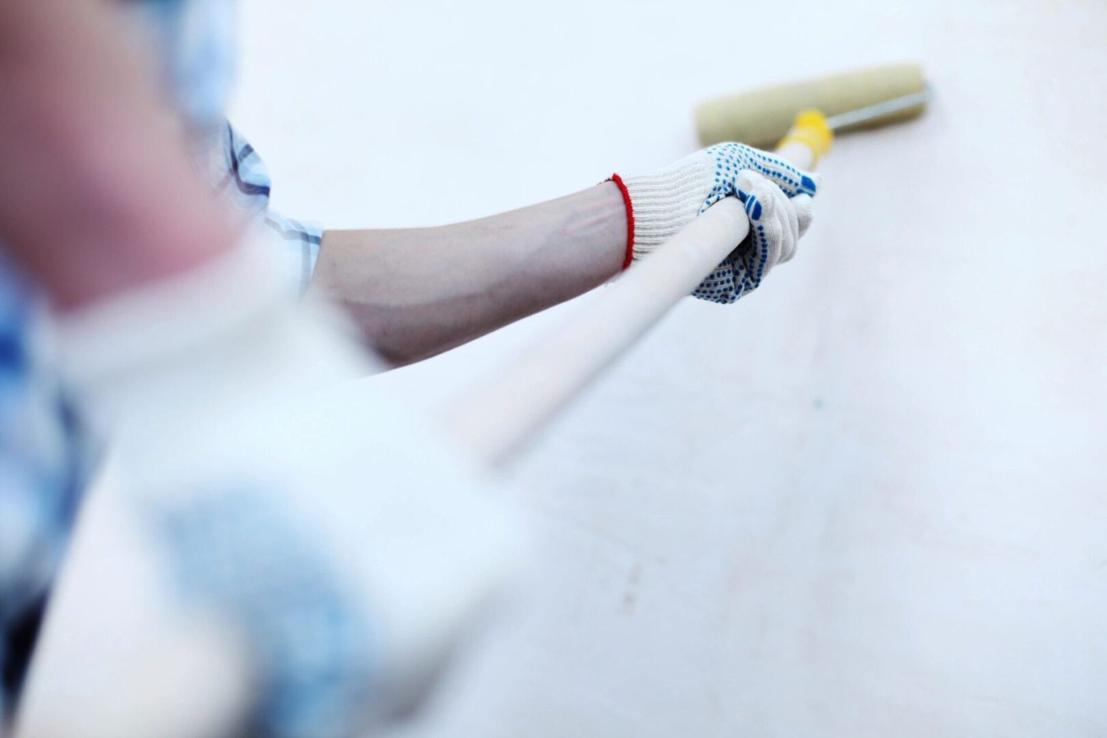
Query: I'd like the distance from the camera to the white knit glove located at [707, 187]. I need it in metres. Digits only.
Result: 0.963
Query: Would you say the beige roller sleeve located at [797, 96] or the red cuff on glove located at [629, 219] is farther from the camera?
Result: beige roller sleeve
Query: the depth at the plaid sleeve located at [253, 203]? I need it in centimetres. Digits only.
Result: 92.9
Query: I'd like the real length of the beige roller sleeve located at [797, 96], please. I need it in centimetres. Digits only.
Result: 24.0
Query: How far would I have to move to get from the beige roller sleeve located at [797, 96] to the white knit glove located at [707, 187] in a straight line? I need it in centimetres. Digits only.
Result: 28.4
